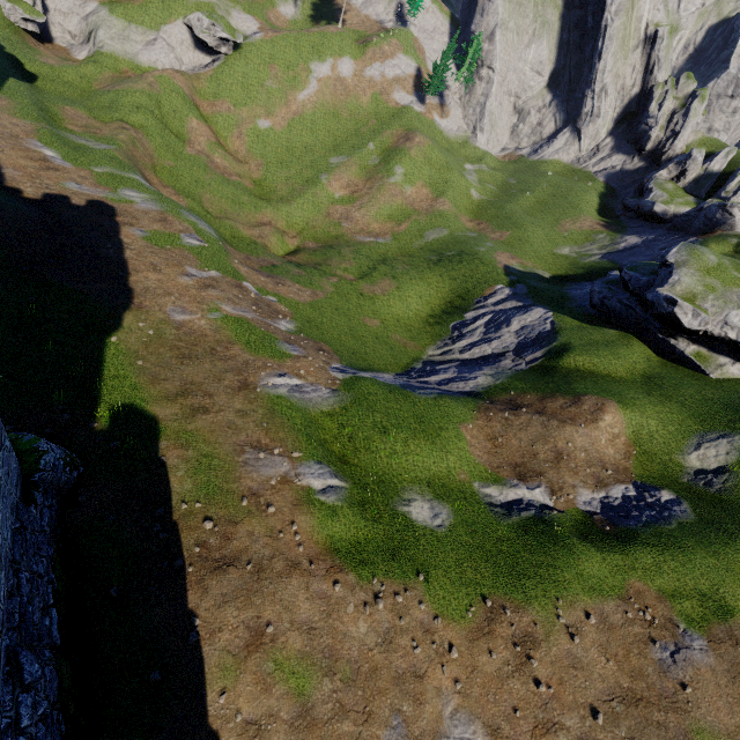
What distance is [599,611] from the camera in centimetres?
1496

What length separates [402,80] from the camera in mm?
62531

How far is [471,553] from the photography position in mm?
16344

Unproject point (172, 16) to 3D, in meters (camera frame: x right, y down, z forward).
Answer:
(-26.77, -47.97, 50.25)

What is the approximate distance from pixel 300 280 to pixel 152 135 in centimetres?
2482

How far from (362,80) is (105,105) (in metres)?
38.2

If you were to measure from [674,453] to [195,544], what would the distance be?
26659mm

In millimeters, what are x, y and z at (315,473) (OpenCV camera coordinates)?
(-2537, 4781, 17094)

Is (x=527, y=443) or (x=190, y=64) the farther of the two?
(x=190, y=64)

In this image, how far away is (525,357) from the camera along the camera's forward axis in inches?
1231

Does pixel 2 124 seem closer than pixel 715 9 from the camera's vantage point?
Yes

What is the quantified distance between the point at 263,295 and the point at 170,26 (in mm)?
48604

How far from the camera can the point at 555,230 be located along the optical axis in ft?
174

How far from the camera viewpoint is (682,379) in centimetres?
2669

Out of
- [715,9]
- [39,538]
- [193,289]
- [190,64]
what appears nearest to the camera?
[39,538]

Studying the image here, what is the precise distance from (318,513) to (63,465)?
9.09 m

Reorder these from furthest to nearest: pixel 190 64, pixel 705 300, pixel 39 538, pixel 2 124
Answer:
pixel 190 64
pixel 2 124
pixel 705 300
pixel 39 538

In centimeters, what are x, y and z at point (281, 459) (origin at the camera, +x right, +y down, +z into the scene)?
(-408, 413, 1706)

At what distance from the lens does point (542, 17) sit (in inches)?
2517

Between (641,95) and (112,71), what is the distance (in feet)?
260

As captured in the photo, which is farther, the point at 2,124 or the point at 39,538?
the point at 2,124

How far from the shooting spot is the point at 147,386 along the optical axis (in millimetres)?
17781

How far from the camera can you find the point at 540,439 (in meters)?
23.0
